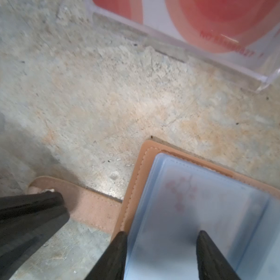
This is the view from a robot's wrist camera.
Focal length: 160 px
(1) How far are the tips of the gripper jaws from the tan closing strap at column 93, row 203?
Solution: 48 mm
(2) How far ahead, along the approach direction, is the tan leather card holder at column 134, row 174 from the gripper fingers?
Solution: 20 mm
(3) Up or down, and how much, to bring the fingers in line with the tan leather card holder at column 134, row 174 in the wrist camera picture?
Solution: 29 mm up
